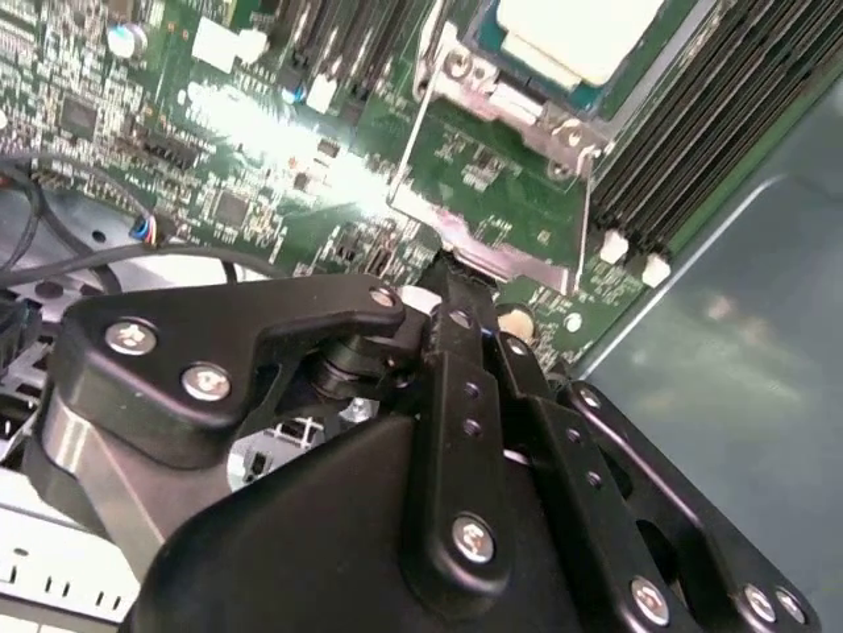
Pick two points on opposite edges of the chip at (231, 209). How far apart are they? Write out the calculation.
Real size ≈ 1.2 cm
Edges: (216, 202), (245, 217)
Apparent size = √((245 - 216)² + (217 - 202)²) = 33 px
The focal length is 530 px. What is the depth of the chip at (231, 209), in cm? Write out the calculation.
Distance from the camera = focal length · real size / apparent size = 530 · 1.2 / 33 = 19.3 cm
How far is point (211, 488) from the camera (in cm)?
6.7
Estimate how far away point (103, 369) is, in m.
0.063
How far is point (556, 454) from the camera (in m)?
0.088
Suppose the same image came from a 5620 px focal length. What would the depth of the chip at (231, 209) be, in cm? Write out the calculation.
Distance from the camera = focal length · real size / apparent size = 5620 · 1.2 / 33 = 204.4 cm
